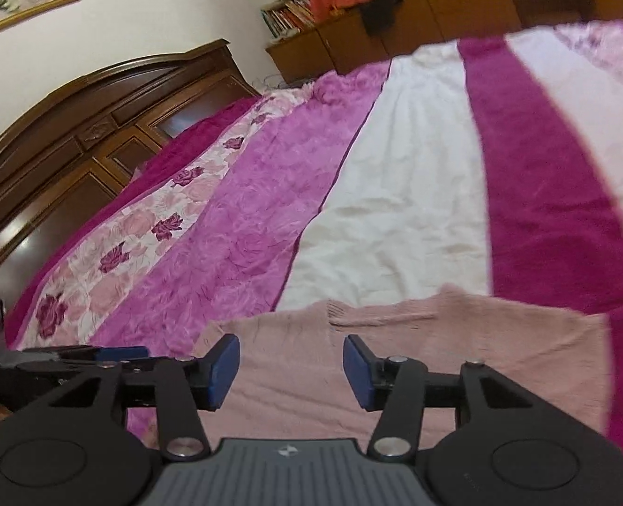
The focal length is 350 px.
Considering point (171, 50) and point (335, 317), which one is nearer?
point (335, 317)

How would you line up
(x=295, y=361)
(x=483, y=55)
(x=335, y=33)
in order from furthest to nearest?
(x=335, y=33) > (x=483, y=55) > (x=295, y=361)

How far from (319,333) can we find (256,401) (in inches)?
4.24

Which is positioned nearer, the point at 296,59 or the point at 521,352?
the point at 521,352

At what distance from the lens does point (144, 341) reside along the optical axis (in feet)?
1.838

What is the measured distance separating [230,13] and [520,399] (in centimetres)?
262.2

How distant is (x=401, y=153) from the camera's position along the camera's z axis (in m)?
0.645

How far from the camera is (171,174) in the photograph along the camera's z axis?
108.4 centimetres

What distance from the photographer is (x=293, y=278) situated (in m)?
0.516

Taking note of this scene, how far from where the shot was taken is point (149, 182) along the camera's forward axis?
1.029 m

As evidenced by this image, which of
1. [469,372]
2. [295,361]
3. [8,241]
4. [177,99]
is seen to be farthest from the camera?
[177,99]

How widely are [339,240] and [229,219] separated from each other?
11.85 inches

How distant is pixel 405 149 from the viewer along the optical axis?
0.654m

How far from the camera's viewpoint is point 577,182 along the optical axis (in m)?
0.369

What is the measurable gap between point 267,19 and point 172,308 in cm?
253.2

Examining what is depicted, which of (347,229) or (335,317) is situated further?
(347,229)

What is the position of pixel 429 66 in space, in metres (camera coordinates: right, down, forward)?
(0.414, -0.640, 1.035)

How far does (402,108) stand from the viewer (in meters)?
0.830

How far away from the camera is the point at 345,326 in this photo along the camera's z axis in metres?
0.398

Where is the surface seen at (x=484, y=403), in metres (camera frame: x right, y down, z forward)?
(0.039, 0.033, 0.067)

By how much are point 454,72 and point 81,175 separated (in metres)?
1.299

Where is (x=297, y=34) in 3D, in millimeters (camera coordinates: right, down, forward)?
(-77, -1531, 2114)

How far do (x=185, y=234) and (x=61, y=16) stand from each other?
1313mm
